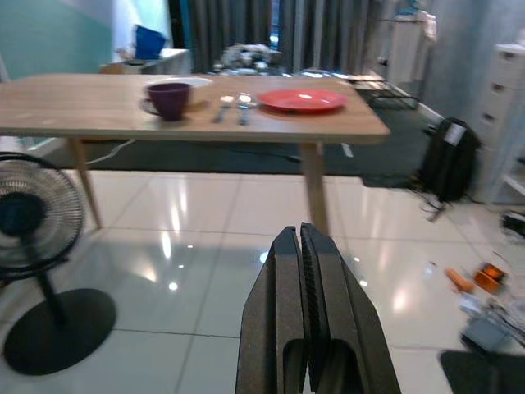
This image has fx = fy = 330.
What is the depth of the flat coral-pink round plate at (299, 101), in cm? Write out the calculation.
Real size ≈ 19.3 cm
Edges: (259, 101), (346, 101)
Apparent size = 346 − 259 = 87 px
Depth = focal length × real size / apparent size = 330 × 19.3 / 87 = 73.2 cm
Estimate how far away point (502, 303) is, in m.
1.105
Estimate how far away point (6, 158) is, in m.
0.804
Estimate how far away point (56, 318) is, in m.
1.015
